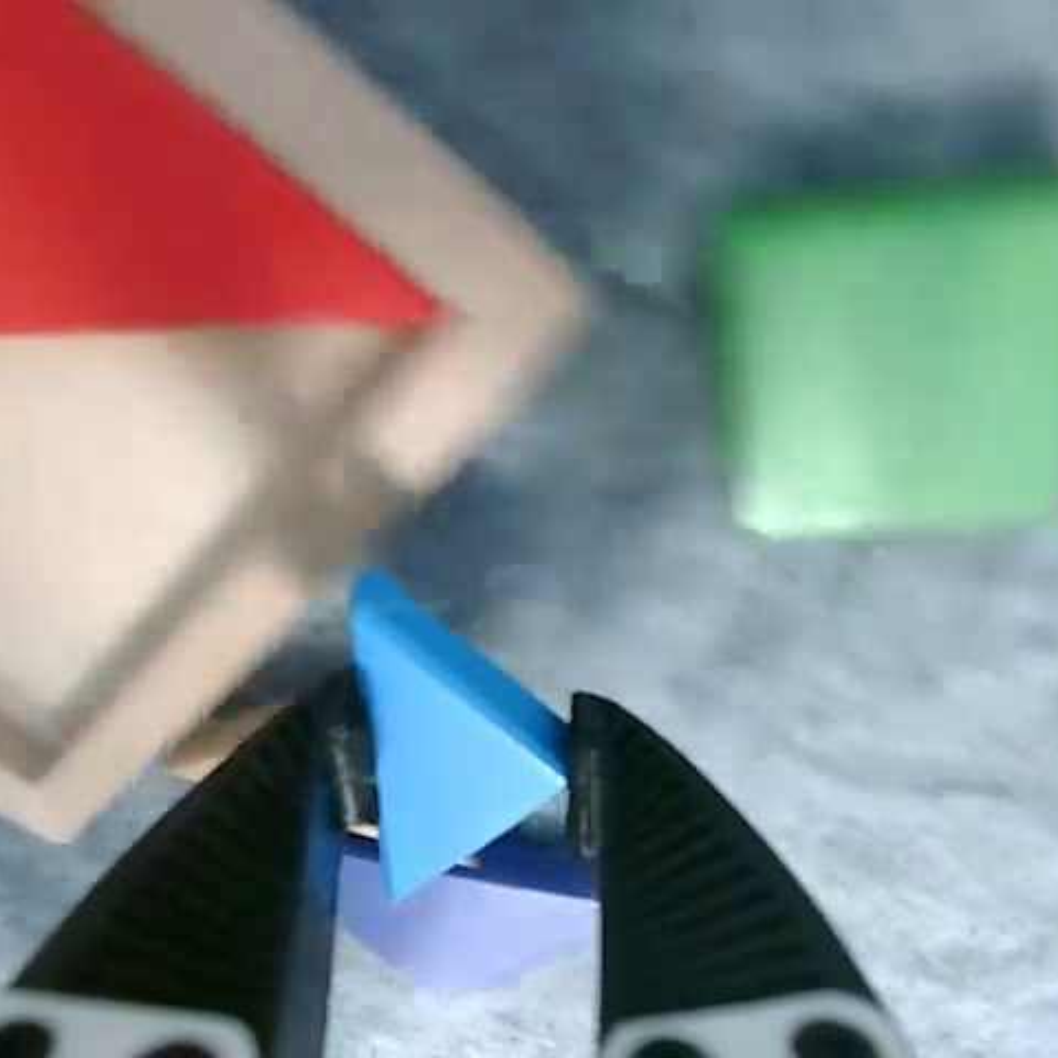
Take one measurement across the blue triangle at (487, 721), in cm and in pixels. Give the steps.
Real span ≈ 2.1 cm
Opposite edges: (376, 737), (551, 713)
Span in the image = √((551 - 376)² + (737 - 713)²) = 177 px
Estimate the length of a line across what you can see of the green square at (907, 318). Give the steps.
Real span ≈ 3.6 cm
Opposite edges: (901, 192), (917, 528)
Span in the image = √((917 - 901)² + (528 - 192)²) = 336 px
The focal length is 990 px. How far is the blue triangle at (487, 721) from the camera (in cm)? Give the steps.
Depth = focal length · real span / span in the image = 990 · 2.1 / 177 = 11.7 cm
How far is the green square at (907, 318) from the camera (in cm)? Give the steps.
Depth = focal length · real span / span in the image = 990 · 3.6 / 336 = 10.6 cm
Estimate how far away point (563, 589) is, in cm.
13.1
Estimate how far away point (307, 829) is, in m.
0.097
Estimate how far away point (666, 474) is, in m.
0.121
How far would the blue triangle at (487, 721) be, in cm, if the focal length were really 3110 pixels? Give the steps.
Depth = focal length · real span / span in the image = 3110 · 2.1 / 177 = 36.9 cm
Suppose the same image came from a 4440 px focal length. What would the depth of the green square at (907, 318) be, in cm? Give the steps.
Depth = focal length · real span / span in the image = 4440 · 3.6 / 336 = 47.6 cm
